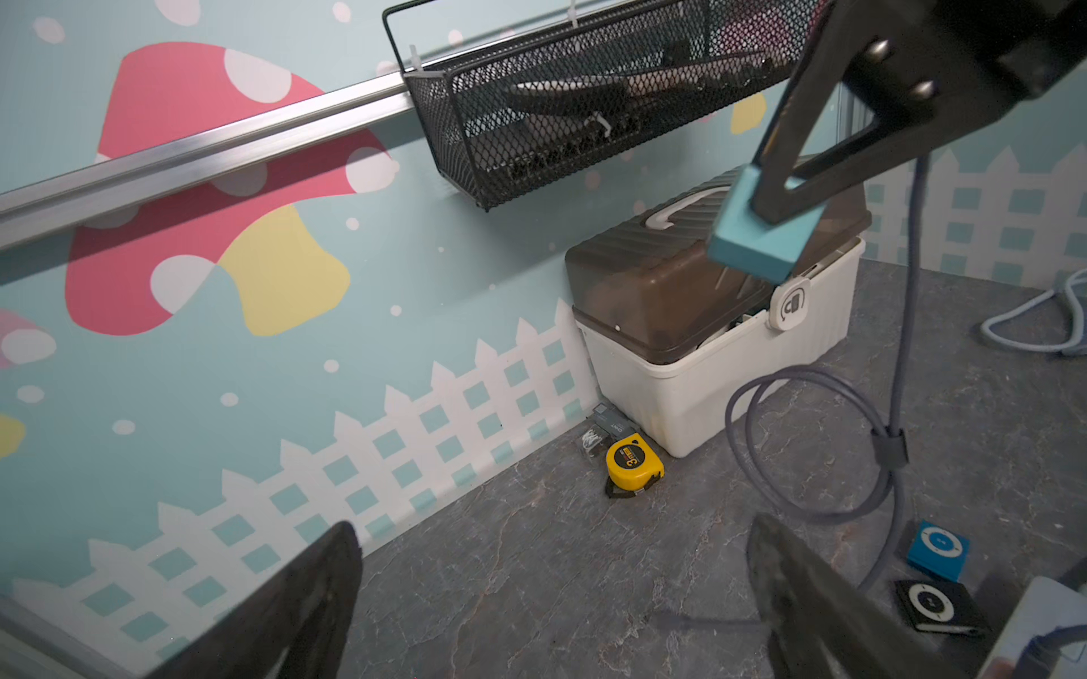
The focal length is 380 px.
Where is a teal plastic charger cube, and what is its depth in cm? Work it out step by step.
Location: (760, 248)
Edges: (722, 206), (802, 250)
Size in the image = √((802 - 722)² + (250 - 206)²) = 91 px
Physical size ≈ 4.2 cm
Depth = focal length × physical size / size in the image = 380 × 4.2 / 91 = 17.5 cm
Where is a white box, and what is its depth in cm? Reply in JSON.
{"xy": [673, 397], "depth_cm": 38.6}
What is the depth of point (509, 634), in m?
0.34
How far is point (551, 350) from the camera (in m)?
0.54
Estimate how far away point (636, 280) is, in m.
0.35
